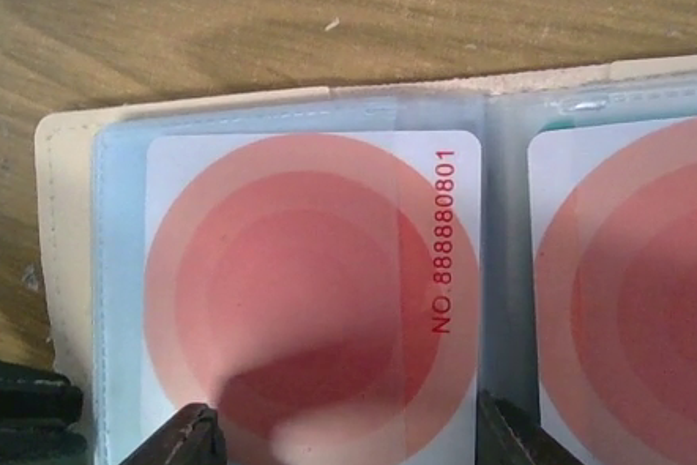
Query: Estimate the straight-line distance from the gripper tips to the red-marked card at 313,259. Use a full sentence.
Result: The gap between the jaw tips and the red-marked card at 313,259 is about 2.8 centimetres.
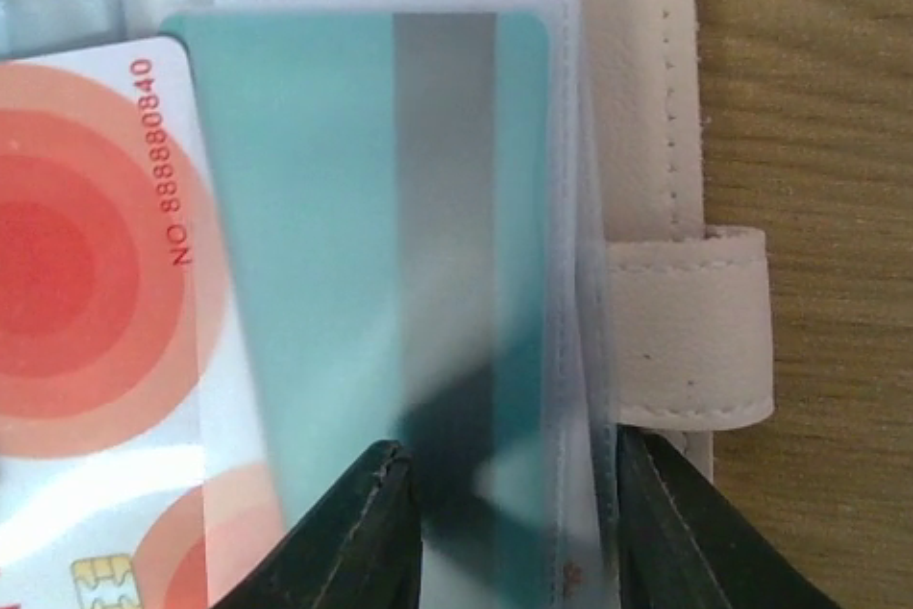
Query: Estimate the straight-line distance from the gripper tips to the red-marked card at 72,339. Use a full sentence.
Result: The gap between the jaw tips and the red-marked card at 72,339 is about 6.3 centimetres.
